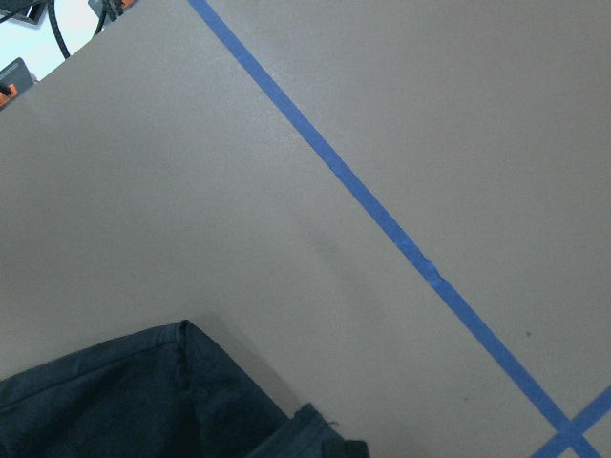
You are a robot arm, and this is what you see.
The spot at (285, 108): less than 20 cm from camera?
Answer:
no
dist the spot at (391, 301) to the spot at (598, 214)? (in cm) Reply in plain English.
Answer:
The real-world distance between the spot at (391, 301) and the spot at (598, 214) is approximately 14.2 cm.
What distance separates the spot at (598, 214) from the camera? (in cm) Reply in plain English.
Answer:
The z-distance from the camera to the spot at (598, 214) is 27.8 cm.
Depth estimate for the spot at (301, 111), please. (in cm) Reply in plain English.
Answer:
From the viewpoint of this photo, the spot at (301, 111) is 30.1 cm away.
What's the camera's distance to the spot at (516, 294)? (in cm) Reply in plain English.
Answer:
Relative to the camera, the spot at (516, 294) sits at a depth of 27.4 cm.
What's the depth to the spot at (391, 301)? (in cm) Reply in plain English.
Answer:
The spot at (391, 301) has a depth from the camera of 27.9 cm.
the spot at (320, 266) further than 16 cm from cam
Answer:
yes
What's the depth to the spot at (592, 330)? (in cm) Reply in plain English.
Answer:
Measured from the camera, the spot at (592, 330) is 26.8 cm away.
